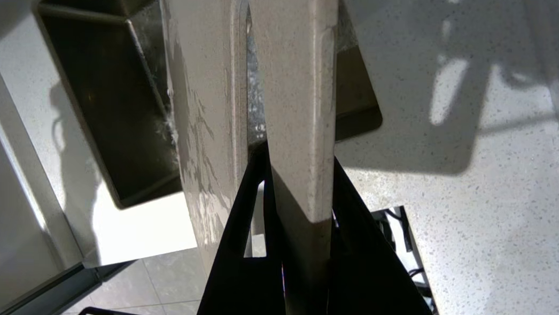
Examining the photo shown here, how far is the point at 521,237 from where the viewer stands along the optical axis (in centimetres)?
41.3

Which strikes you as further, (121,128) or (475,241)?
(121,128)

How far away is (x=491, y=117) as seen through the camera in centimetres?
39.5

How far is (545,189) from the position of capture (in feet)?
1.286

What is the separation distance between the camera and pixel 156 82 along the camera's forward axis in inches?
31.40

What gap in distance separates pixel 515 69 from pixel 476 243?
20.6cm

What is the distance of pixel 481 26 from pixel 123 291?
213.2cm

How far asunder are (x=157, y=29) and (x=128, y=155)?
11.47 inches

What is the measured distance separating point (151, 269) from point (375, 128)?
5.612ft

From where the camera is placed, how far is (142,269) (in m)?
1.834

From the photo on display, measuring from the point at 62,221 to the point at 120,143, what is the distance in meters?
0.207

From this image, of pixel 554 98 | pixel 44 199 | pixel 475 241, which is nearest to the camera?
pixel 554 98

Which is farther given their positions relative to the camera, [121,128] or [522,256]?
[121,128]

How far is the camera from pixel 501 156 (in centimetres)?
40.0

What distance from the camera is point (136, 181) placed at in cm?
70.7

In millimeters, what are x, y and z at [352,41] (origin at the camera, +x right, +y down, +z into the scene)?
(89, -143, 432)

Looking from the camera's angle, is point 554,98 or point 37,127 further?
point 37,127

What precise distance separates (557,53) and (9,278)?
0.880 metres

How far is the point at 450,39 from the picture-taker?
1.289 ft

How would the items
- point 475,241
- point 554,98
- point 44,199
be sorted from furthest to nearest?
1. point 44,199
2. point 475,241
3. point 554,98

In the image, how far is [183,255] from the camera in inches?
66.92

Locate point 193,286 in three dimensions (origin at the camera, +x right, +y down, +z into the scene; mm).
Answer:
(-441, 657, 1714)

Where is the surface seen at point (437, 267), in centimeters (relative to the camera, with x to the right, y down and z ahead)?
(20.6, 14.3, 45.9)
